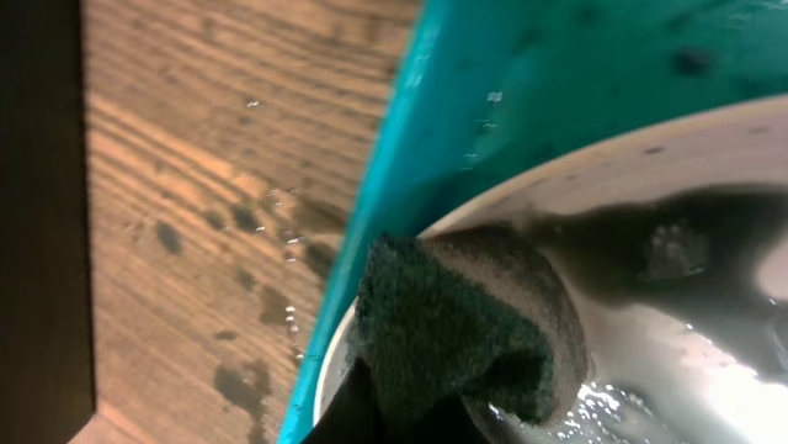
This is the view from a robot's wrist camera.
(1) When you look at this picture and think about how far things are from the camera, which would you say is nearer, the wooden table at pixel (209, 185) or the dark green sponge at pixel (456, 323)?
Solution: dark green sponge
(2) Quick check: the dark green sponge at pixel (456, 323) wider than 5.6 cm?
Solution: No.
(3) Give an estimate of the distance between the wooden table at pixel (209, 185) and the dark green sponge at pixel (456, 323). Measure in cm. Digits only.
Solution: 9
